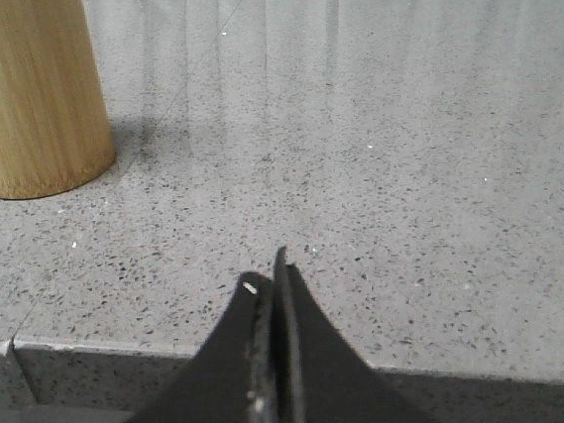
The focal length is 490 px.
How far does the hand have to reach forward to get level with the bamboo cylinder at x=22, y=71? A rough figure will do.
143 millimeters
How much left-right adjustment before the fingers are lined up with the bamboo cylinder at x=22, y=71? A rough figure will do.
Left by 120 millimeters
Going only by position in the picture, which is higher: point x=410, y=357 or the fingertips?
The fingertips
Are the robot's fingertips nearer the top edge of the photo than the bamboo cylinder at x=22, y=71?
No
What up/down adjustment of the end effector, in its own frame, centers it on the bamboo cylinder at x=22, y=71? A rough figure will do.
Up by 33 millimeters
